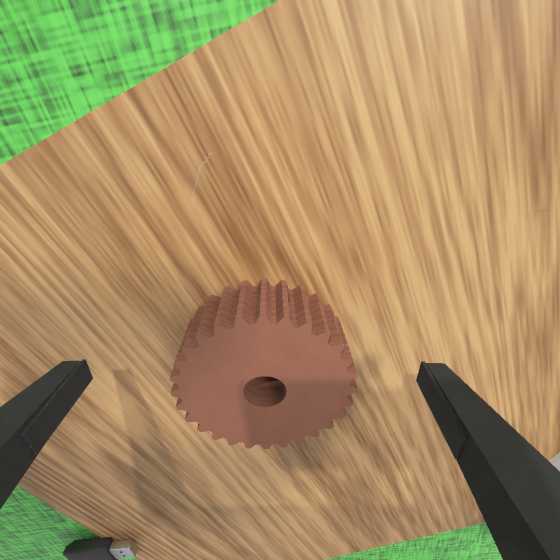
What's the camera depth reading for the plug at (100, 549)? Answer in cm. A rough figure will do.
18

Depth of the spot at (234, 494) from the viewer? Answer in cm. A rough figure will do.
17

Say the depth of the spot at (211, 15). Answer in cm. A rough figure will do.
7

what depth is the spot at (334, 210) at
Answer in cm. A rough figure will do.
9

